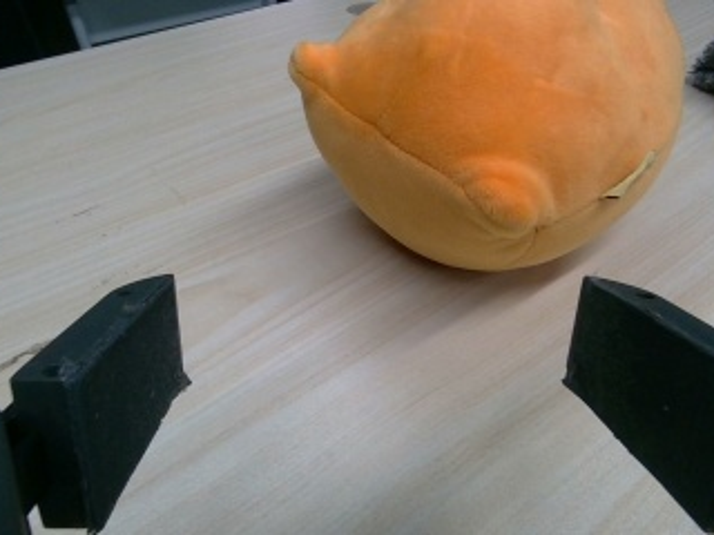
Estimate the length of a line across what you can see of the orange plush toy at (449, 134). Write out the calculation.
Actual size ≈ 12.4 cm
Endpoints: (313, 134), (674, 134)
Apparent size = 674 − 313 = 361 px
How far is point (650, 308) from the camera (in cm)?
7.9
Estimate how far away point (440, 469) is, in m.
0.143
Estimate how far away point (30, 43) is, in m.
1.365
